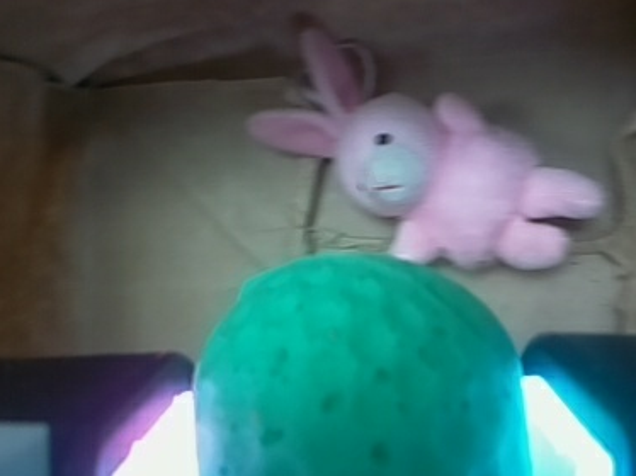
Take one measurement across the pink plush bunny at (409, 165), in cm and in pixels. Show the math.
Real span ≈ 8.7 cm
Endpoints: (324, 111), (561, 261)
Span in pixels = √((561 − 324)² + (261 − 111)²) = 280 px
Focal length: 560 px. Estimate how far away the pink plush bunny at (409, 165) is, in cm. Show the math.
Distance = focal length × real span ÷ span in pixels = 560 × 8.7 ÷ 280 = 17.4 cm
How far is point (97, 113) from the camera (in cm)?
21.8
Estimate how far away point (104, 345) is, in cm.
20.7
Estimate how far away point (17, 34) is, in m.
0.168
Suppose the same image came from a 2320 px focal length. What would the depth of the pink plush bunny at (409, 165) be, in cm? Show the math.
Distance = focal length × real span ÷ span in pixels = 2320 × 8.7 ÷ 280 = 72.1 cm
